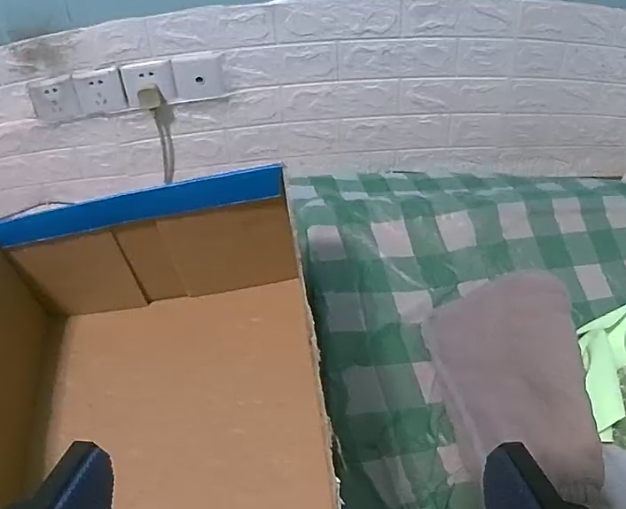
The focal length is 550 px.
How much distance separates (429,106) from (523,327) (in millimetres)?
645

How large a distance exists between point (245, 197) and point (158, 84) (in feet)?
1.89

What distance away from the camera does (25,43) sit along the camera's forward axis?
744 millimetres

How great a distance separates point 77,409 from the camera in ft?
1.18

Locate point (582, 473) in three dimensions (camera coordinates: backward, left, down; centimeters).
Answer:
(-25.0, -14.6, 11.4)

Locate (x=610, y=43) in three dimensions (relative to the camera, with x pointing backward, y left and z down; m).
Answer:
(-0.803, -0.521, -0.380)

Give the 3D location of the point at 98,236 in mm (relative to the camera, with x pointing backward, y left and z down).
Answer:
(-359, 149, -14)

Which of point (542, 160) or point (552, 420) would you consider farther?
point (542, 160)

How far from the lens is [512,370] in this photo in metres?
0.32

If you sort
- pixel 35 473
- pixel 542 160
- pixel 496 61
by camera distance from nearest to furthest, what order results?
pixel 35 473 → pixel 496 61 → pixel 542 160

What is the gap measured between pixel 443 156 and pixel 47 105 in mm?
712

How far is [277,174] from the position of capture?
1.107 ft

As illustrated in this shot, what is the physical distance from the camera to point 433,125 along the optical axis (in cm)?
92.9

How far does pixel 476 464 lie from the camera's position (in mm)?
327

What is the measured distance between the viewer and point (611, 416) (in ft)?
0.98

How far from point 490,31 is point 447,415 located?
679 millimetres

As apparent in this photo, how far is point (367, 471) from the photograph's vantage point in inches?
12.31

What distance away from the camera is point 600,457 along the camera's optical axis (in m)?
0.26

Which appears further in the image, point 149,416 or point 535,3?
point 535,3

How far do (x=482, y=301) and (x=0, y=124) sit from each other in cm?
86.7

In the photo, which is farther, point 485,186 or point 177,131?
point 177,131

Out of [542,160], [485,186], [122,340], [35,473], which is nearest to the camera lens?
[35,473]

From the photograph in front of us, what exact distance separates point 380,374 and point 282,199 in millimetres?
136
